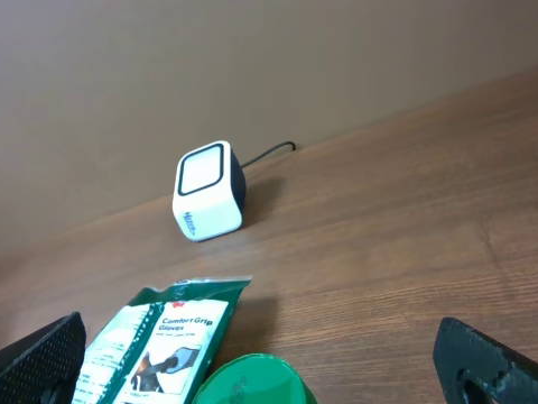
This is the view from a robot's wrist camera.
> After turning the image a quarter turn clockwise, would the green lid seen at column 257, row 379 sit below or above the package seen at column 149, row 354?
Below.
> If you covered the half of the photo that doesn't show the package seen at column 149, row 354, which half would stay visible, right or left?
Left.
